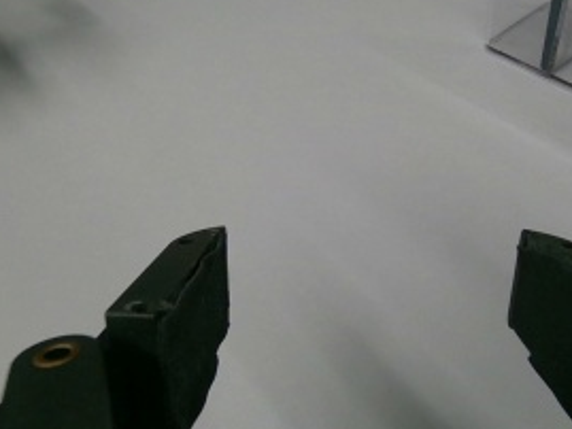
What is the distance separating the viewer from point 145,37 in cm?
34.5

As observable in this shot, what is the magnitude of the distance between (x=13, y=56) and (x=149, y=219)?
0.798 ft

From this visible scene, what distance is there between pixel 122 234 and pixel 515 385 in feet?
0.588

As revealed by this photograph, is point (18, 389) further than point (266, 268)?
No

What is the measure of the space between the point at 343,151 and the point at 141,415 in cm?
17.1

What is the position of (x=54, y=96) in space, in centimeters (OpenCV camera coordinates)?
(-15.5, -7.9, 32.6)

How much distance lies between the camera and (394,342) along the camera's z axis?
0.519ft

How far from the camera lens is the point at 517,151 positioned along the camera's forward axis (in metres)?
0.195

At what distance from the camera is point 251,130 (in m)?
0.249

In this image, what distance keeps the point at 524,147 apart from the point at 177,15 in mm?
271

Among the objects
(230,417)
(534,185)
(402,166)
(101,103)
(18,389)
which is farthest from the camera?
(101,103)

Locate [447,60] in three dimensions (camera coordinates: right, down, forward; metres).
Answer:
(0.088, -0.083, 0.244)

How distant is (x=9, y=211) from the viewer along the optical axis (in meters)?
0.261

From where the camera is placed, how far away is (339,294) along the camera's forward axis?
176 millimetres

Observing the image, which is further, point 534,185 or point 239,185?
point 239,185

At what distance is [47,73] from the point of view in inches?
13.68

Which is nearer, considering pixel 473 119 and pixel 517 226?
pixel 517 226

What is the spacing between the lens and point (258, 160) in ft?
0.766

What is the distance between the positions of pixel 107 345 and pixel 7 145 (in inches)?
11.10

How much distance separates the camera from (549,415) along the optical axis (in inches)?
5.20

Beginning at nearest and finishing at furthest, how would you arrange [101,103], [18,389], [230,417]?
[18,389] → [230,417] → [101,103]

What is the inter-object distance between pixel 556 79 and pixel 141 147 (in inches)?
8.62

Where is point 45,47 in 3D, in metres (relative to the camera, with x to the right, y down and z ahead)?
(-0.184, -0.129, 0.374)
